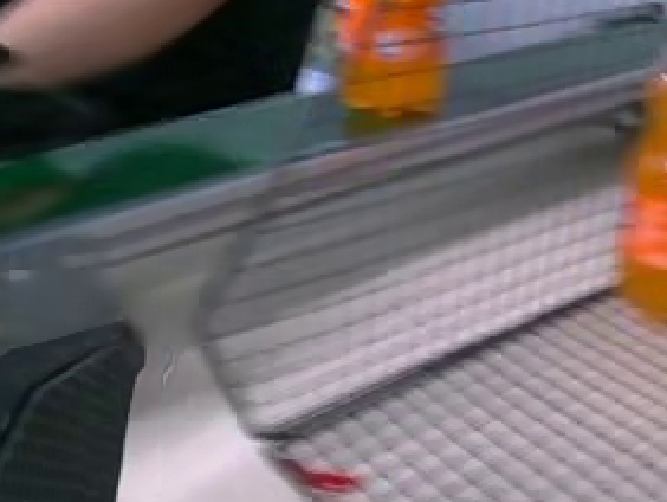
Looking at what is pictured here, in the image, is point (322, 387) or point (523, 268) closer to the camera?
point (322, 387)

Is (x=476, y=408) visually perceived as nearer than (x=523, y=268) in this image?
Yes

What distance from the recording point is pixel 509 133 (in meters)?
0.576

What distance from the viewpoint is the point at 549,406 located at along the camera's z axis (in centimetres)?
40.1

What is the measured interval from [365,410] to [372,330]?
67mm

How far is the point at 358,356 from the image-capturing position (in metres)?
0.440

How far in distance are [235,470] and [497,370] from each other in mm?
133

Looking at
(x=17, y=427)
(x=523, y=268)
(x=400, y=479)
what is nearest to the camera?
(x=17, y=427)

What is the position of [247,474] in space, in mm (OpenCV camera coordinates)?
(-33, 88, 366)

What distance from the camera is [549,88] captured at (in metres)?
0.596

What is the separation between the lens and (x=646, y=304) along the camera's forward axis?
461 millimetres

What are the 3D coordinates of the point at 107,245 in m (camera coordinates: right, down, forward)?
(-0.100, -0.002, 0.425)

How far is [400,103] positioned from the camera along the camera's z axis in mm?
554

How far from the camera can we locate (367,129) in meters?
0.524

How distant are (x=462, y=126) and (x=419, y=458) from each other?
237 mm

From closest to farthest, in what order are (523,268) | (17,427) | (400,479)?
(17,427) < (400,479) < (523,268)

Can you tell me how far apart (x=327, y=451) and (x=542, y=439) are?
0.292 ft

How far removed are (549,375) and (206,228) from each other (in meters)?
0.179

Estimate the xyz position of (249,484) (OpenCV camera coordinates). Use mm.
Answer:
(-32, 91, 361)

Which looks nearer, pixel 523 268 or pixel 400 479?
pixel 400 479

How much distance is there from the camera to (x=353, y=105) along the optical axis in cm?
55.2

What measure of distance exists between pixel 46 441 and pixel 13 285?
0.340 metres

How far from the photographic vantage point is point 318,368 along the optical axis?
43.0cm
